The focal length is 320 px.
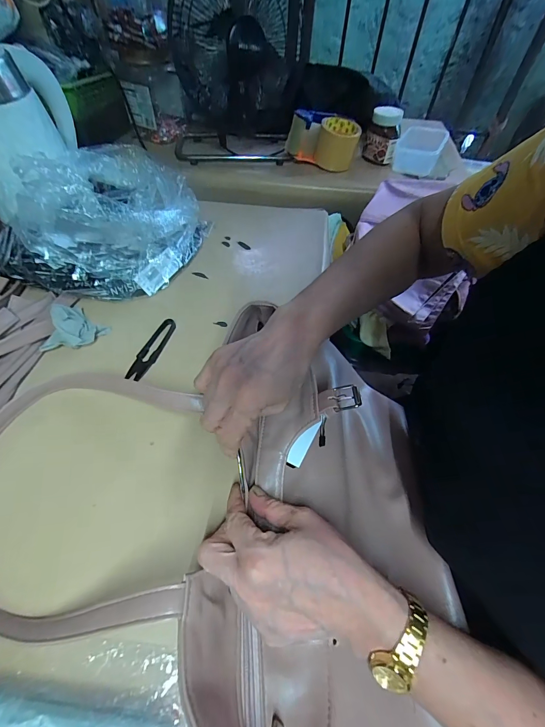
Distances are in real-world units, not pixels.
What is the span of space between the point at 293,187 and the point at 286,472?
665 mm

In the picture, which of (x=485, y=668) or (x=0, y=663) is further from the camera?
(x=0, y=663)

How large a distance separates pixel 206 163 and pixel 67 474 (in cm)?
73.0

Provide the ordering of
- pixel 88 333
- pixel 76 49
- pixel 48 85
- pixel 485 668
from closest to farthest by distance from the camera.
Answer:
pixel 485 668 → pixel 88 333 → pixel 48 85 → pixel 76 49

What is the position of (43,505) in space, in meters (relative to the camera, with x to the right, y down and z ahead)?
(-0.206, 0.128, 0.283)

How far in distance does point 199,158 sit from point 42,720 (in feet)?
2.941

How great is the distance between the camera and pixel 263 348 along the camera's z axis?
0.895 feet

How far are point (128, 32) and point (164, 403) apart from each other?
0.817 metres

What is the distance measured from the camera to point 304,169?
75.5cm

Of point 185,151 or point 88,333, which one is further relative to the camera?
point 185,151

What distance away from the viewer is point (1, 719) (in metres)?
0.204

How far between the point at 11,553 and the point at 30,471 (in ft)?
0.225

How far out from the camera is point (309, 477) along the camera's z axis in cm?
30.2

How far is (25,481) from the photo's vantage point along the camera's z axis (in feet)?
0.962

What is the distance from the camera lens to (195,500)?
0.955 feet

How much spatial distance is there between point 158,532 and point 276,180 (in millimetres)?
746

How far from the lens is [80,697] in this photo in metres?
0.214

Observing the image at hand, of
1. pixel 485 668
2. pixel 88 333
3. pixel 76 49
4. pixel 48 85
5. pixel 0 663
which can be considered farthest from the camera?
pixel 76 49

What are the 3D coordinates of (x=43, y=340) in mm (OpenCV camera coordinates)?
(-279, -28, 383)

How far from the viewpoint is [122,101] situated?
0.745 m

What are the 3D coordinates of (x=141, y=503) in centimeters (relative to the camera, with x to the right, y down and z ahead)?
(-12.0, 12.8, 28.9)

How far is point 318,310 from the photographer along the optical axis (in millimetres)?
292

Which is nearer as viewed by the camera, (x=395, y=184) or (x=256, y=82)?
(x=395, y=184)
